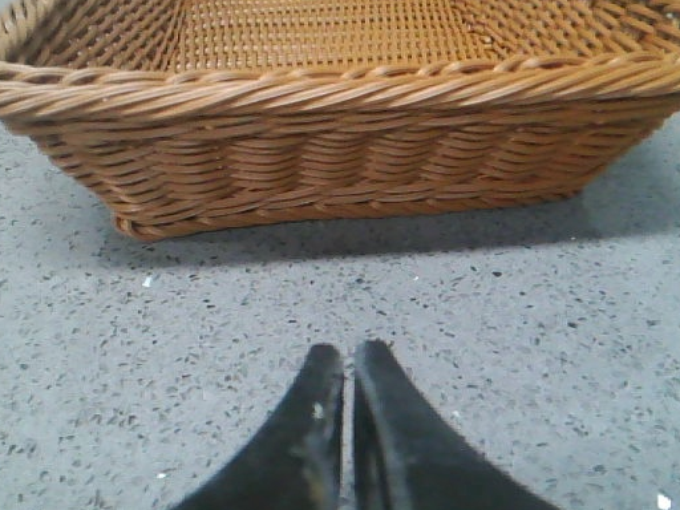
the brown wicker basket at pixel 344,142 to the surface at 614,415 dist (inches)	4
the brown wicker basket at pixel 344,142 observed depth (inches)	8
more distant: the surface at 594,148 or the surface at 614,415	surface at 594,148
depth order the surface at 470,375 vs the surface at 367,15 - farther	surface at 367,15
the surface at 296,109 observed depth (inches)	7
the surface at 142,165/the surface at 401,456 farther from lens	surface at 142,165
